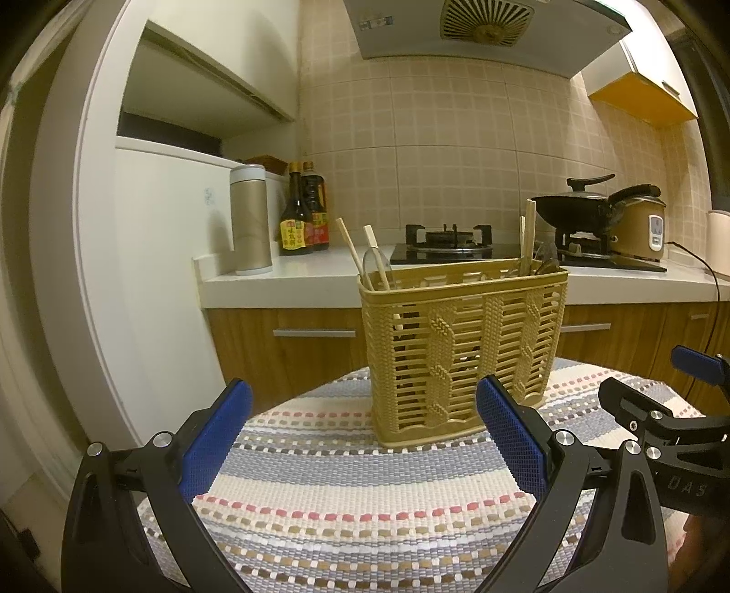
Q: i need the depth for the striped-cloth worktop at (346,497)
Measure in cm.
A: Approximately 18.0 cm.
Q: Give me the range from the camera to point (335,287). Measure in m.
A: The depth is 0.420 m.
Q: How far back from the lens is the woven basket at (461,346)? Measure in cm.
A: 20.1 cm from the camera.
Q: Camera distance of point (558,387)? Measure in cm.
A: I'd say 26.3 cm.
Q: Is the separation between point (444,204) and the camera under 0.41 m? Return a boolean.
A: False
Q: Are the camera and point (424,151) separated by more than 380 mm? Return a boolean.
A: True
